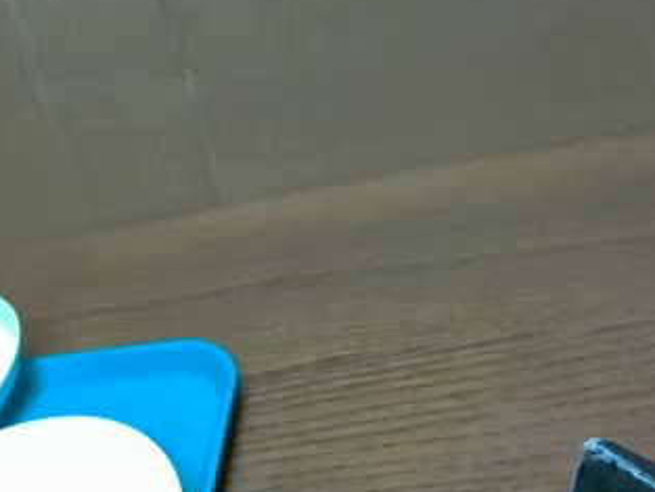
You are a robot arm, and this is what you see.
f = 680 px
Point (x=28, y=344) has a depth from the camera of 49.2cm.
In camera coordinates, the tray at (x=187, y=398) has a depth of 39.8cm.
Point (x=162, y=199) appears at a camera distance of 65.6cm.
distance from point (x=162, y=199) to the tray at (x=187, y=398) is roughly 30.2cm
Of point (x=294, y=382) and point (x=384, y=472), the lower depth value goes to point (x=384, y=472).
